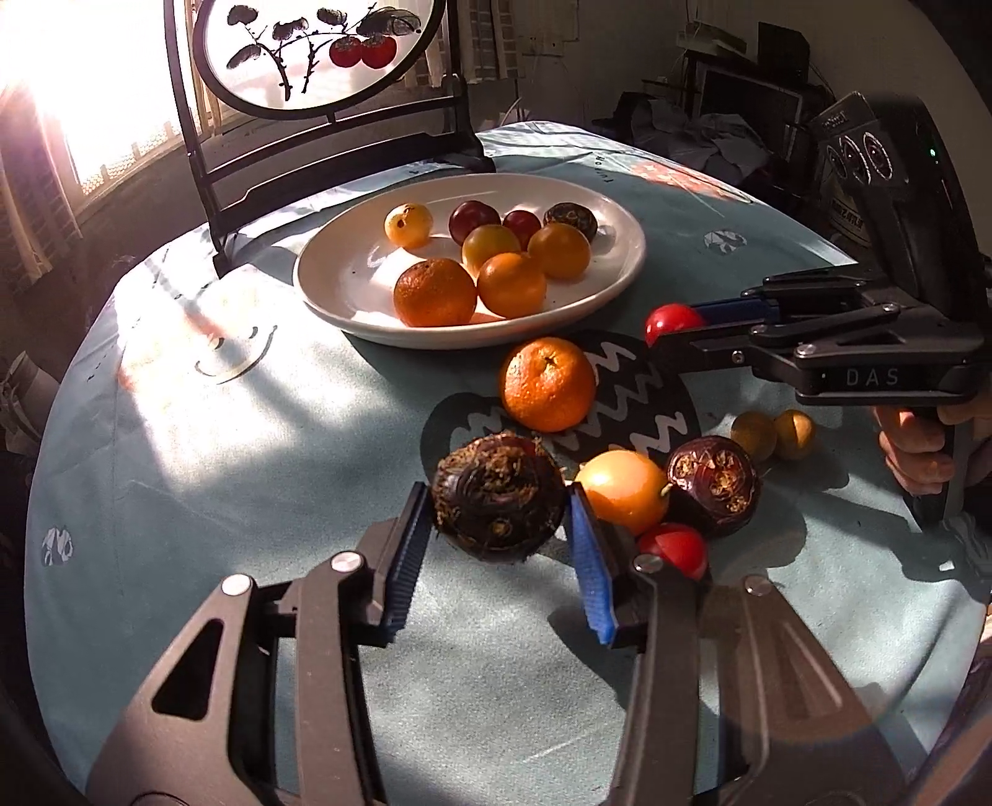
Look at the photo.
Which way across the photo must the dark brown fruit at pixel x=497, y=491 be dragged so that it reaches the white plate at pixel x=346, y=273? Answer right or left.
Left
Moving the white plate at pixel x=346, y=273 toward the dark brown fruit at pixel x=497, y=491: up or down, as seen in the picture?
Down
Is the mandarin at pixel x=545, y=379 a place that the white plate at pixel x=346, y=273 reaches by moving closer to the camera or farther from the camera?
Closer
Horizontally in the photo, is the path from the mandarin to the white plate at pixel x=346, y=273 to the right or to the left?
Left
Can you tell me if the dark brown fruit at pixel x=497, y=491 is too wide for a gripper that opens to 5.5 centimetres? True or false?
False
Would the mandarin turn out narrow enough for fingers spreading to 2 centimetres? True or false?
False
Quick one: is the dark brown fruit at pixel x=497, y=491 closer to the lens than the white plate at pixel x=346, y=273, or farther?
Closer
